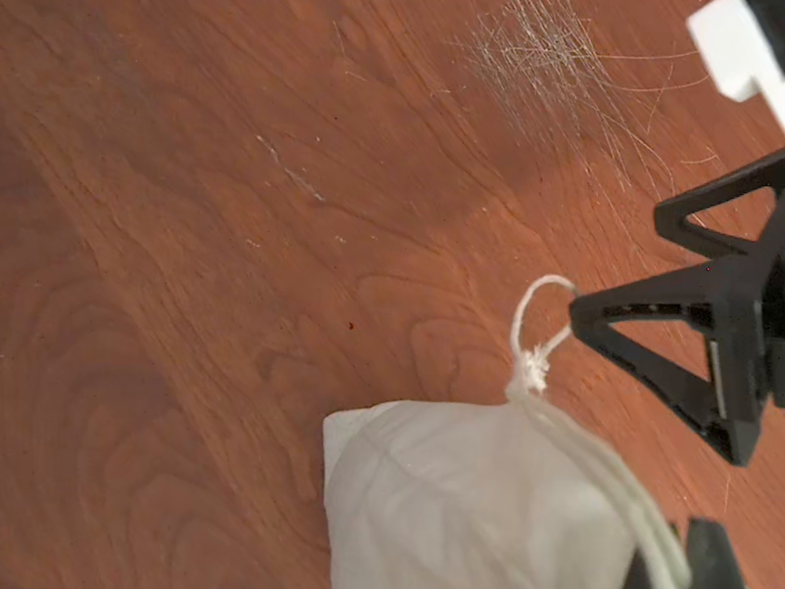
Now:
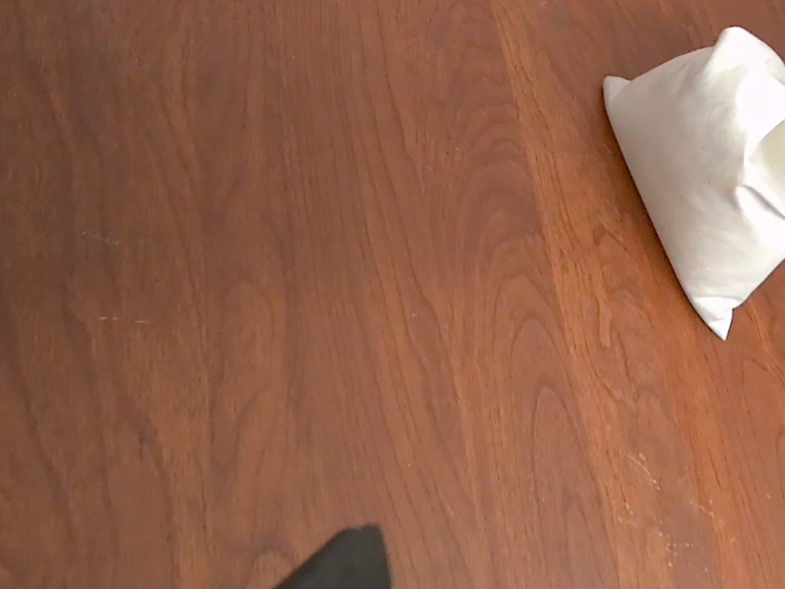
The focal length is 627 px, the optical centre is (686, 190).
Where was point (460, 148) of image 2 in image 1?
[13, 346]
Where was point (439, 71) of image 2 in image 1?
out of view
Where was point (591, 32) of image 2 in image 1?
[190, 90]
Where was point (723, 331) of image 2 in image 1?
hidden
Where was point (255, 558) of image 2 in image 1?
out of view
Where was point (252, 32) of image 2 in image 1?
out of view
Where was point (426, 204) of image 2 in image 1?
out of view
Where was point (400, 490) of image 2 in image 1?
out of view
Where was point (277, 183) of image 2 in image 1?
out of view
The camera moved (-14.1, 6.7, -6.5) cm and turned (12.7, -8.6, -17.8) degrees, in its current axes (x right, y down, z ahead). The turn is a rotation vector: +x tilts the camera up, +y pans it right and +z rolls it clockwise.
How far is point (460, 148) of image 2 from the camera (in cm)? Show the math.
In image 1: (13, 346)
Lens distortion: small, but non-square pixels can throw off triangulation
Depth by eye ≈ 38.5 cm
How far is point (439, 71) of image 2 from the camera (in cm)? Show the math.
In image 1: out of view, so can't triangulate
Depth by eye ≈ 39.9 cm
